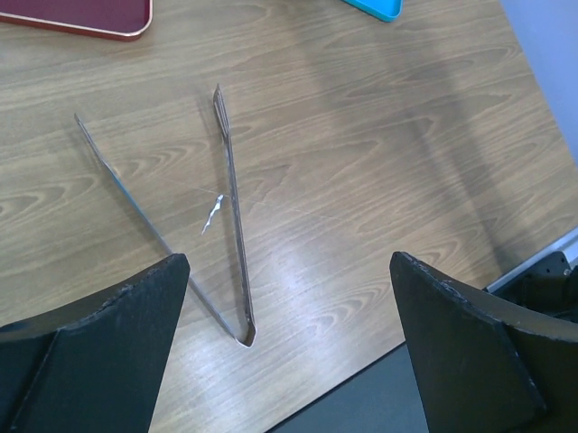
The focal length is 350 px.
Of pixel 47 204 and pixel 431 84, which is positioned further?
pixel 431 84

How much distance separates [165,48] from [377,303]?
0.39 meters

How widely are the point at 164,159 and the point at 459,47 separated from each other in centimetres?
49.8

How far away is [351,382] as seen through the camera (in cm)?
38.9

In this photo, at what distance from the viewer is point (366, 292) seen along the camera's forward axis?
0.42m

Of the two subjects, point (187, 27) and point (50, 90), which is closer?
point (50, 90)

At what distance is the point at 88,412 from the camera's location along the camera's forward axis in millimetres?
78

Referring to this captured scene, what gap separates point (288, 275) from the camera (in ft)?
1.28

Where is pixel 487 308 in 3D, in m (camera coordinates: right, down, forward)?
(0.049, 0.023, 0.086)

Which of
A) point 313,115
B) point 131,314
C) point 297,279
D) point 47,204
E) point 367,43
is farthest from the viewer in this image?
point 367,43

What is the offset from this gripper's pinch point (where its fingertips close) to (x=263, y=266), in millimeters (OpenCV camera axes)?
(-28, 38, 235)

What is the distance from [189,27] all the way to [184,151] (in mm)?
153

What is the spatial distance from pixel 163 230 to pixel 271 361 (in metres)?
0.18

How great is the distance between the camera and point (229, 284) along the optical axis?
14.49 inches

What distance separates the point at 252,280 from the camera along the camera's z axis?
14.86 inches

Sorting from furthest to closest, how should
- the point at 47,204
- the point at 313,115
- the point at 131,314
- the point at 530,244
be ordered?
the point at 530,244 → the point at 313,115 → the point at 47,204 → the point at 131,314

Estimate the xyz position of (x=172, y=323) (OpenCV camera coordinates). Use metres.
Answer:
(-0.045, 0.041, 0.131)

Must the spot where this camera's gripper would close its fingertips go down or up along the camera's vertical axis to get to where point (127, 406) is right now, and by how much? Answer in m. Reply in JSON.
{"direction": "down", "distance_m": 0.036}

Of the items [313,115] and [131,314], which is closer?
[131,314]

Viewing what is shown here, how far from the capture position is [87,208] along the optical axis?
1.104 ft

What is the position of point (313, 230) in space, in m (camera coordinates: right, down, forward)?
(0.027, 0.018, 0.413)

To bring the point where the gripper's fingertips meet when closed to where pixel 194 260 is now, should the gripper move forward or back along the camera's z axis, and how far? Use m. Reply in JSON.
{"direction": "forward", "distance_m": 0.212}

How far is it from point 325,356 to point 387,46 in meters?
0.43

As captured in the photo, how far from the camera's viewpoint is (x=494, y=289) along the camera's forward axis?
48.9cm

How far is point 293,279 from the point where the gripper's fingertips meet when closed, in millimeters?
250

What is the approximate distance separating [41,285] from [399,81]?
49.9 cm

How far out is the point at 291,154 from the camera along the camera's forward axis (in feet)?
1.39
